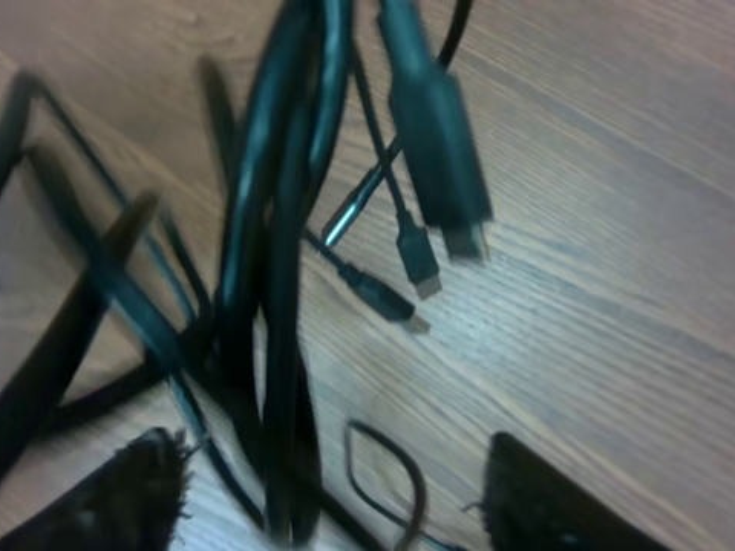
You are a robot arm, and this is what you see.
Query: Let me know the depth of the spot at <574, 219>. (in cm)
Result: 38.8cm.
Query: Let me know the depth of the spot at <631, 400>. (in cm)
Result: 37.4cm.
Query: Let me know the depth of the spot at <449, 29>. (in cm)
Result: 40.7cm.
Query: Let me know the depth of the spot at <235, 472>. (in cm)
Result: 38.3cm.
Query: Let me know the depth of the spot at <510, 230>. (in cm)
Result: 39.0cm.
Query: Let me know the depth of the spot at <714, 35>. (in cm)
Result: 39.6cm.
